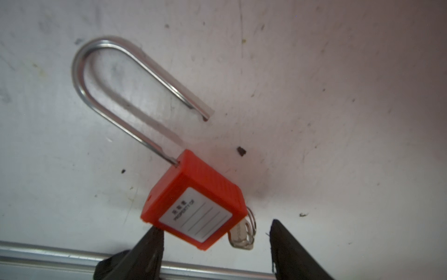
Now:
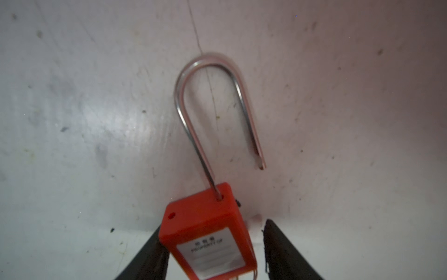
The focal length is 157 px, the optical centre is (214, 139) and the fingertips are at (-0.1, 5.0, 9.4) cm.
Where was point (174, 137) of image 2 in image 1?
[197, 62]
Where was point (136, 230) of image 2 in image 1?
[147, 173]
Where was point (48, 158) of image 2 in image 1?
[59, 77]
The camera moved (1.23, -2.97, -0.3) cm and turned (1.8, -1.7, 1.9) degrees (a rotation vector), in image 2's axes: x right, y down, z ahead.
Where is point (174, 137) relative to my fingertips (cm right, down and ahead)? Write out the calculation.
In image 1: (197, 62)
Lens distortion: small
Corrected for the turn = (197, 62) rotated by (-1.8, 1.7, -1.9) degrees = (199, 69)
Disparity in y = 69 − 137 = -68 px
Pixels from centre = 69 − 139 = -70 px
Depth = (focal length × move down − pixels from centre × move ahead) ÷ disparity = (157 × (-2.97) − (-70) × (-0.3)) ÷ (-68) = (-466.29 − 21) ÷ (-68) = -487.29 ÷ (-68) = 7.2 cm
Right of the camera = (x − centre x) × depth ÷ focal length = (174 − 214) × 7.2 ÷ 157 = -1.8 cm
Down from the camera = (y − centre y) × depth ÷ focal length = (137 − 139) × 7.2 ÷ 157 = -0.1 cm
From the fingertips = (right, down, depth) − fingertips = (-1.8, -0.1, 7.2) − (-0.1, 5.0, 9.4) = (-1.7, -5.1, -2.2) cm
Is that point where the fingertips would close? no
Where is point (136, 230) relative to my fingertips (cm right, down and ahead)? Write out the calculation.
In image 1: (147, 173)
Lens distortion: small
Corrected for the turn = (147, 173) rotated by (-1.8, 1.7, -1.9) degrees = (153, 180)
Disparity in y = 180 − 230 = -50 px
Pixels from centre = 180 − 139 = 41 px
Depth = (focal length × move down − pixels from centre × move ahead) ÷ disparity = (157 × (-2.97) − 41 × (-0.3)) ÷ (-50) = (-466.29 − (-12.3)) ÷ (-50) = -453.99 ÷ (-50) = 9.1 cm
Right of the camera ≈ -4.6 cm
Down from the camera ≈ 5.0 cm
From the fingertips = (right, down, depth) − fingertips = (-4.6, 5.0, 9.1) − (-0.1, 5.0, 9.4) = (-4.5, 0.0, -0.3) cm
Is that point where the fingertips would close? maybe
